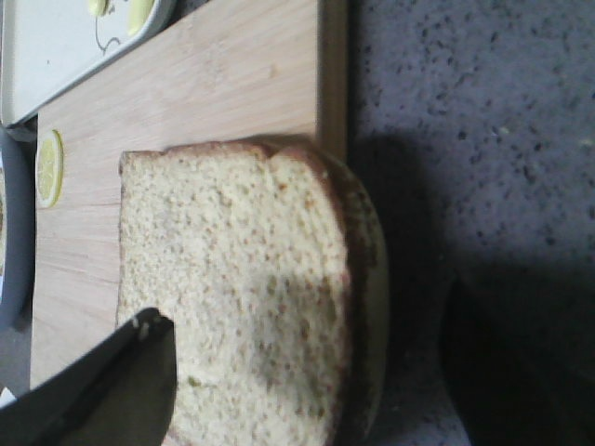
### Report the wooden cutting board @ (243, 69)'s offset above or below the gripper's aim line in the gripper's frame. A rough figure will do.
up 60 mm

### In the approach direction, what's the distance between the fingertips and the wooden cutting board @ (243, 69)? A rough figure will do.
96 mm

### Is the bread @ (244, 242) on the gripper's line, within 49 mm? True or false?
true

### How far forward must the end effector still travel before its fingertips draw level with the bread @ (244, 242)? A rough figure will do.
38 mm

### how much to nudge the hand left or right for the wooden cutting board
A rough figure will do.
left 25 mm

